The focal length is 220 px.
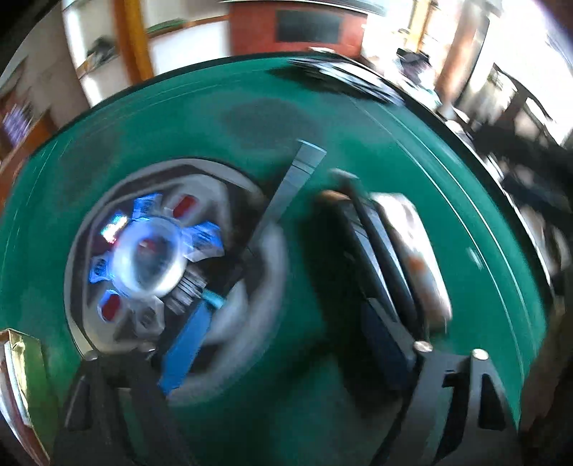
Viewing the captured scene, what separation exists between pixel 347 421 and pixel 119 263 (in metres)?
0.18

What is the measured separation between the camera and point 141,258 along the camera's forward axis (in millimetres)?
129

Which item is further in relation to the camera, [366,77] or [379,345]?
[366,77]

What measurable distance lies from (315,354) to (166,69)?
1.51 metres

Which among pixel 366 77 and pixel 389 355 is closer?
pixel 389 355

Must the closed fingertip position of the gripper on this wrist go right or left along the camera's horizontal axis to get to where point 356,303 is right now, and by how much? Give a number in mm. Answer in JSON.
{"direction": "right", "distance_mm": 43}

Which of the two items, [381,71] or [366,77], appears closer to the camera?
[366,77]

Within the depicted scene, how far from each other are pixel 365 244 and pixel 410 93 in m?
1.81

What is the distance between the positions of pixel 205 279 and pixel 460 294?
0.19m

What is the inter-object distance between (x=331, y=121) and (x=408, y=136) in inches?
4.00

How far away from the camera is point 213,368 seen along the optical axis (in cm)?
10.2

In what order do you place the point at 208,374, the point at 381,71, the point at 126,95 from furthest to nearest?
the point at 381,71, the point at 126,95, the point at 208,374

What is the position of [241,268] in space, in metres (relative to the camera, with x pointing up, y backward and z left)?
(-0.016, -0.131, 0.026)

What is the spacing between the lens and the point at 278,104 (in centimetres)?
23.0

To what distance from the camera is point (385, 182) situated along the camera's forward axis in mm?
175

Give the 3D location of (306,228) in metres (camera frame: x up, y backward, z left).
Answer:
(0.009, -0.148, -0.014)

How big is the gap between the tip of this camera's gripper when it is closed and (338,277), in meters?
0.04

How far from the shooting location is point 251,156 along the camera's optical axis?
7.11 inches

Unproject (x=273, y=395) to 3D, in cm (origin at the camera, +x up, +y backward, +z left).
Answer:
(-8.3, -9.8, 0.6)

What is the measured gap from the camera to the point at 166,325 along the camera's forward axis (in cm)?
11.0

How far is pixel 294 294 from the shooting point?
0.415 ft

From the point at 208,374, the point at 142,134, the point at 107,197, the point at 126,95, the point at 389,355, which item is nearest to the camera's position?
the point at 389,355

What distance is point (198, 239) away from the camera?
139mm

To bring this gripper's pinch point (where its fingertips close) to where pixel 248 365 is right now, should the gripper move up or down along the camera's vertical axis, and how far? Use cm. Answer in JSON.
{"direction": "down", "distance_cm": 3.3}

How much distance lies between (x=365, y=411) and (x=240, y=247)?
129 millimetres

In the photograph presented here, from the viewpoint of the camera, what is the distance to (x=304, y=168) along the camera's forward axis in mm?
176

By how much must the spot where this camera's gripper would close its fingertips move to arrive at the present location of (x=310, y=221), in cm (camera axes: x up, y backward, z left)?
(4.8, -2.0, -1.8)
